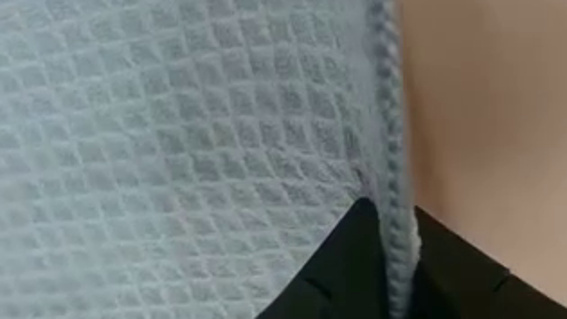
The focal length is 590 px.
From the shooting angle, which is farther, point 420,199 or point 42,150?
point 42,150

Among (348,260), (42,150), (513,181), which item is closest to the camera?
(348,260)

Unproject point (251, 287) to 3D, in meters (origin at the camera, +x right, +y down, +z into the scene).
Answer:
(-0.007, 0.031, 0.147)

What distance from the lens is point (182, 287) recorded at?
0.153m

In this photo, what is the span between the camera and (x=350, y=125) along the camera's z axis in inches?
4.75

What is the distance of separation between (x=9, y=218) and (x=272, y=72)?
0.281ft

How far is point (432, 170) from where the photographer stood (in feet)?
0.406

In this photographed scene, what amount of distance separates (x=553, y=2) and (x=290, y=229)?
74 millimetres

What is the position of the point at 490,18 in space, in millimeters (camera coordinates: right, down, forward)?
(40, -27, 109)

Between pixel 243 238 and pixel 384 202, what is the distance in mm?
55

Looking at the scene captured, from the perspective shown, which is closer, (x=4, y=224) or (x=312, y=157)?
(x=312, y=157)

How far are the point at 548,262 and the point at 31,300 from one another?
0.444 feet

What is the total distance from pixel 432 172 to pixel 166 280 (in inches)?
2.90

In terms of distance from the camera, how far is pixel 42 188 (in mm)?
155

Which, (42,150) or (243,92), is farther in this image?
(42,150)

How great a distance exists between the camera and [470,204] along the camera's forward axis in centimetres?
12.4

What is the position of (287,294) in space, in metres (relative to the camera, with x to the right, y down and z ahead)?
(0.001, 0.016, 0.070)

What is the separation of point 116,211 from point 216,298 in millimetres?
33

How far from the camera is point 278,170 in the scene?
13.2 cm

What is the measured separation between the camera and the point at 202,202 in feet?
0.467

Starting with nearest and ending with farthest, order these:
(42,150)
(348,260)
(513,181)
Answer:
(348,260) < (513,181) < (42,150)

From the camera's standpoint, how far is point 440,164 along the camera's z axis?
123 millimetres

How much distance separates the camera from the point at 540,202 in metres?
0.119
